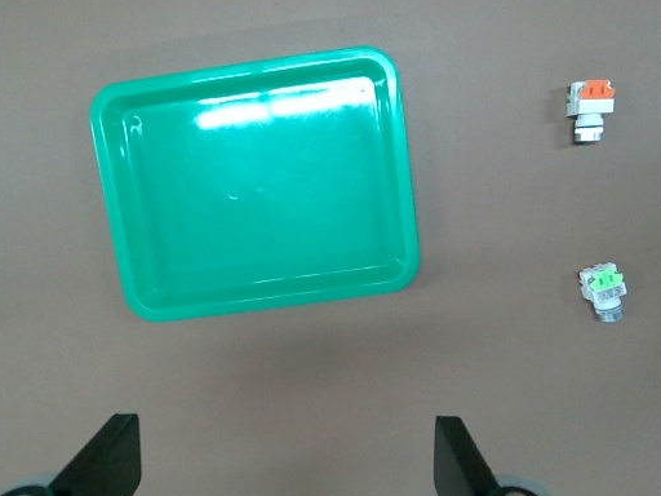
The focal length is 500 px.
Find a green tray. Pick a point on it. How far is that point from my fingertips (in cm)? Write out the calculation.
Where the fingertips would meet: at (288, 427), depth ≈ 16.4 cm
Green tray: at (257, 177), depth ≈ 56.7 cm
Forward = object depth - fingertip depth = 56.7 - 16.4 = 40.3 cm
Right of the fingertips ≈ -6.1 cm
Down from the fingertips ≈ -13.1 cm
Distance = sqrt(forward^2 + right^2 + down^2) = sqrt(40.3^2 + (-6.1)^2 + (-13.1)^2) = 42.8 cm
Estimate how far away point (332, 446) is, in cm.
61.2
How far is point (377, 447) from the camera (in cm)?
61.1
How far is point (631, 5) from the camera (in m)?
0.534
